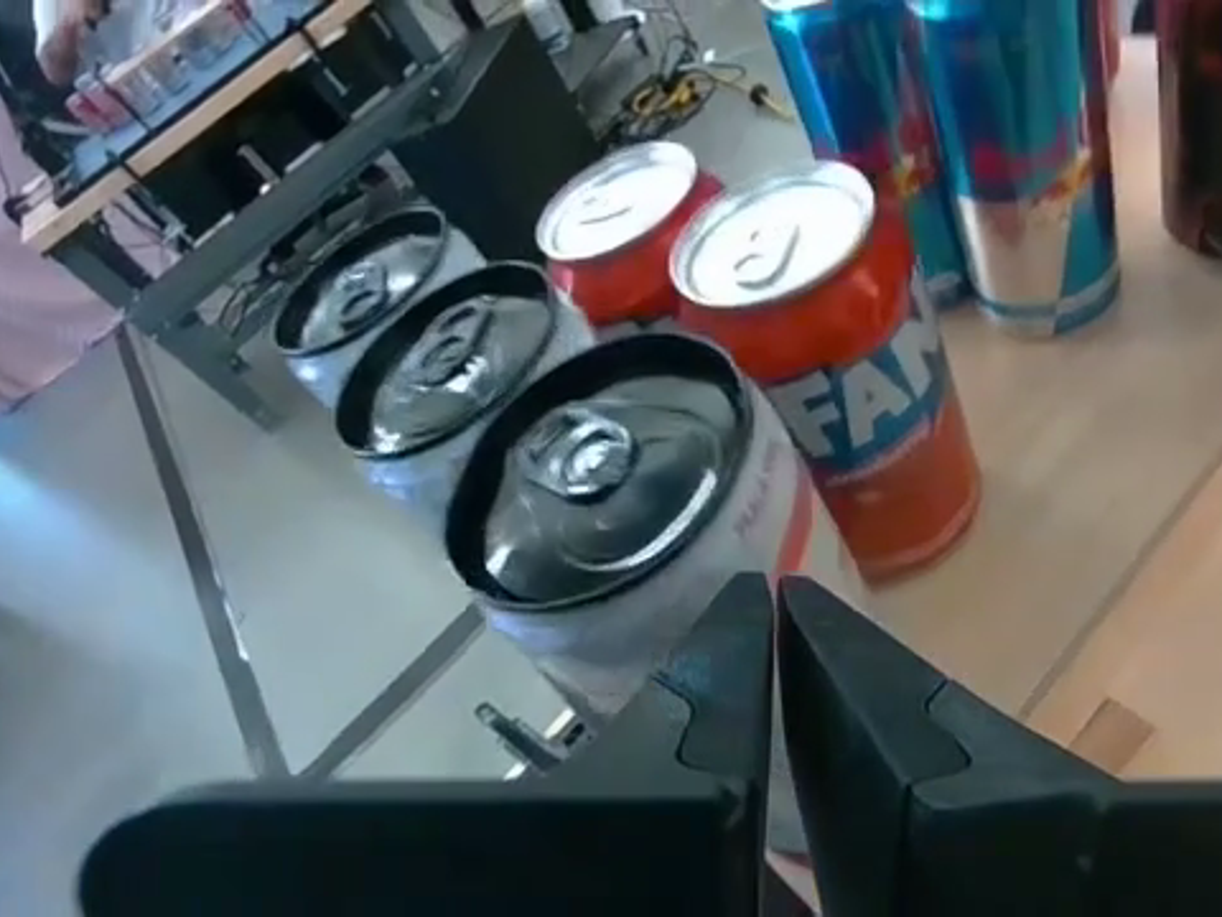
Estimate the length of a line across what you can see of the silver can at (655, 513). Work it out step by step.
Actual size ≈ 5.2 cm
Opposite edges: (480, 605), (789, 444)
Apparent size = sqrt((789 - 480)^2 + (605 - 444)^2) = 348 px
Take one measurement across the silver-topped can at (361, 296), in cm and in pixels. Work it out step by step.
Actual size ≈ 5.4 cm
Opposite edges: (289, 367), (445, 216)
Apparent size = sqrt((445 - 289)^2 + (367 - 216)^2) = 217 px
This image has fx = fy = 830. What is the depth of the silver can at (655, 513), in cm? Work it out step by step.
Depth = focal length * actual size / apparent size = 830 * 5.2 / 348 = 12.4 cm
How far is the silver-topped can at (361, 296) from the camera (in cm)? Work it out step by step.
Depth = focal length * actual size / apparent size = 830 * 5.4 / 217 = 20.7 cm
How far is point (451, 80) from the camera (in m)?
2.281
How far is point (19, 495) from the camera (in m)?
3.172
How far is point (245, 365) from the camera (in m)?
2.952
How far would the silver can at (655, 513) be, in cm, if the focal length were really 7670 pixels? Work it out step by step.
Depth = focal length * actual size / apparent size = 7670 * 5.2 / 348 = 114.6 cm
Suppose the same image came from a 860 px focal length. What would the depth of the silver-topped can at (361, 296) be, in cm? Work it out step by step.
Depth = focal length * actual size / apparent size = 860 * 5.4 / 217 = 21.4 cm
